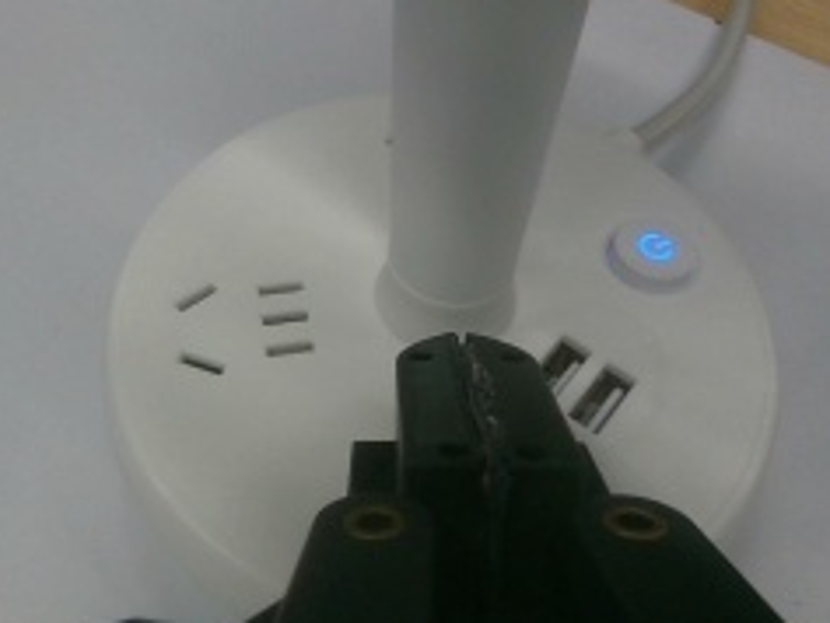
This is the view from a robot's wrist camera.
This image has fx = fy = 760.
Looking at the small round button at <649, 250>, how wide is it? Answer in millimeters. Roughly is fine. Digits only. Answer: 15
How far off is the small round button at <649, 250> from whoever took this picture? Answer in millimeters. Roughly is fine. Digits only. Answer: 138
